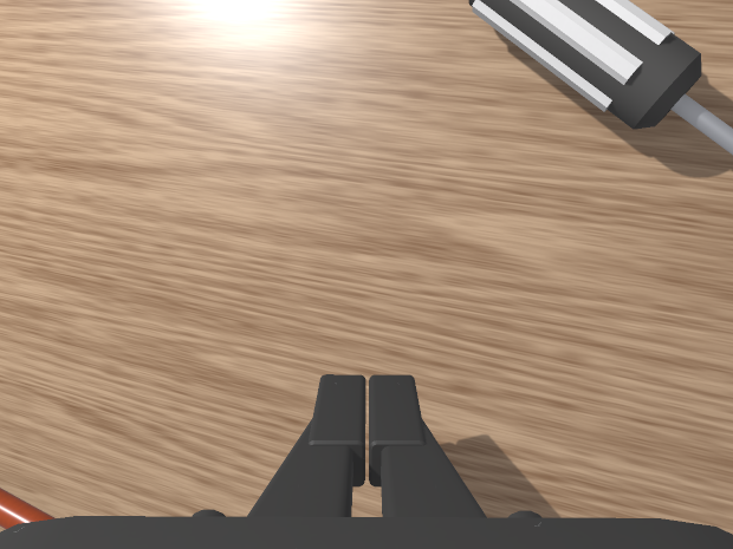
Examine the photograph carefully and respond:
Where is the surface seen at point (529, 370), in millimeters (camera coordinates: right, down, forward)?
(39, 23, 142)

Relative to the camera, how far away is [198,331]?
0.168 m

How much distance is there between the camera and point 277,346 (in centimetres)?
16.1

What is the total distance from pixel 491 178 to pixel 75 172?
0.125 meters

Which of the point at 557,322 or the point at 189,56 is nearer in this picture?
the point at 557,322

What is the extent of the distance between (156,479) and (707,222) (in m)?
0.160

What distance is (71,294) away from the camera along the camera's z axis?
180mm

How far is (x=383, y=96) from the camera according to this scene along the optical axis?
15.2 cm

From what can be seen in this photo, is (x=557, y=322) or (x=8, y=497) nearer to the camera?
(x=557, y=322)

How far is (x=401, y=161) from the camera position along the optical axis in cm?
15.1

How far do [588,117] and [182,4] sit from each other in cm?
11.6

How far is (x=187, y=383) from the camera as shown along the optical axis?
0.554ft

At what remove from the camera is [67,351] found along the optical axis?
0.593 feet

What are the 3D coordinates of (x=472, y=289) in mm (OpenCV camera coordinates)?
(26, 4, 146)

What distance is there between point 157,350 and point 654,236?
13.5 centimetres

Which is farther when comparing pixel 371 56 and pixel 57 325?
pixel 57 325

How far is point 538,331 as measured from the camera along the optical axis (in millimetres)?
141
